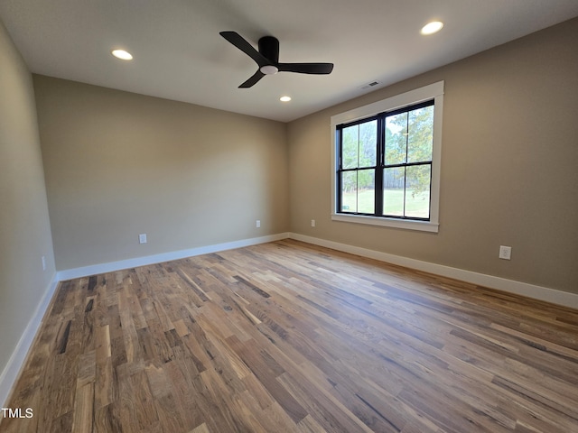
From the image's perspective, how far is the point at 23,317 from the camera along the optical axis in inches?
67.8

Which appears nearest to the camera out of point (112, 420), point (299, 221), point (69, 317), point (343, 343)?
point (112, 420)

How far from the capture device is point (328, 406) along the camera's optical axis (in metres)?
1.21

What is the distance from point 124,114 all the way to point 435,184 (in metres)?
4.20

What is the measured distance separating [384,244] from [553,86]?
230 cm

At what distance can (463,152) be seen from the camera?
2.66 m

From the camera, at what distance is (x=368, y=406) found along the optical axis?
1210mm

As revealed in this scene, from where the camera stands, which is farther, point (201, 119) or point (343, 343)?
point (201, 119)

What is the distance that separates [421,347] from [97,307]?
2.82 meters

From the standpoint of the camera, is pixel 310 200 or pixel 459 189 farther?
pixel 310 200

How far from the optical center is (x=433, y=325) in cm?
190

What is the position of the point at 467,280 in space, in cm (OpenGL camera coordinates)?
(202, -73, -271)

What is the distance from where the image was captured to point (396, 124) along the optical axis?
330cm

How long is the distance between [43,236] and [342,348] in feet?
10.5

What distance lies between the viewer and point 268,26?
2.03m

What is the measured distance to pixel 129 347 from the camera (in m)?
1.69

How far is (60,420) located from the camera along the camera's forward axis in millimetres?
1153

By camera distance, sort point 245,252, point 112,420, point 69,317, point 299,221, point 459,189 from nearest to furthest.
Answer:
point 112,420, point 69,317, point 459,189, point 245,252, point 299,221

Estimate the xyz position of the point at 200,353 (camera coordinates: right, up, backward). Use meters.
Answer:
(-0.60, -0.93, -1.63)

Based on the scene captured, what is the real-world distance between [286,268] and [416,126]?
253 centimetres

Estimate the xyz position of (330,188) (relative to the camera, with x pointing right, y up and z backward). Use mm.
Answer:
(748, 491, -4258)

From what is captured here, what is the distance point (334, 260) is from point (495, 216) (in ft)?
6.44

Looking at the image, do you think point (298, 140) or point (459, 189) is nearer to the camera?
point (459, 189)
